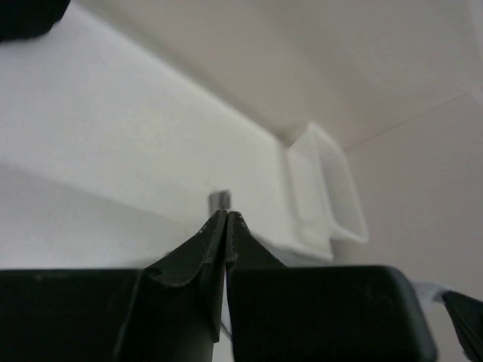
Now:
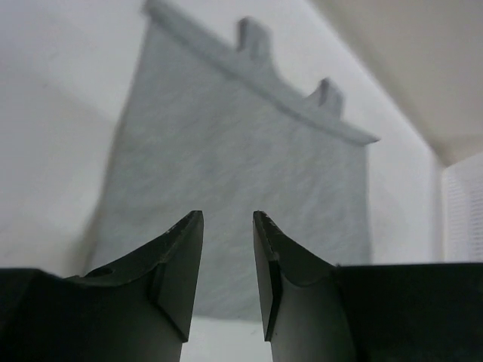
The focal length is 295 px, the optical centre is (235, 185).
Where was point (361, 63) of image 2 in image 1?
[198, 85]
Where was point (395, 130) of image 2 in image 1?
[238, 129]
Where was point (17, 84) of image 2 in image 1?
out of view
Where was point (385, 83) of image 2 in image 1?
[222, 95]
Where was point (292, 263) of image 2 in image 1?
on the gripper
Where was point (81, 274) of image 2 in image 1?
on the gripper
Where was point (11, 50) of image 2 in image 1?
out of view
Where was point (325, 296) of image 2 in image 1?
on the gripper
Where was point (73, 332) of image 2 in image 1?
on the gripper
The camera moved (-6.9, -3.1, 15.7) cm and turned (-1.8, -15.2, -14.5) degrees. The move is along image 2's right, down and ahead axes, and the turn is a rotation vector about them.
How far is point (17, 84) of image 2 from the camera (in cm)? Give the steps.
Same point in image 1: out of view, so can't triangulate
Depth ≈ 20.0 cm
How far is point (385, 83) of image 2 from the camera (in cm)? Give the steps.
Same point in image 1: (222, 95)
Lens distortion: small
With the camera's turn undone = (222, 95) rotated by (1.8, 15.2, 14.5) degrees = (326, 91)
Shift in x = 326 − 385 = -59 px
Pixels from centre = 326 − 235 = 91 px
Depth = (focal length × move right − pixels from centre × move ahead) / shift = (295 × (-6.9) − 91 × 15.7) / (-59) = (-2035.5 − 1428.7) / (-59) = -3464.2 / (-59) = 58.7 cm
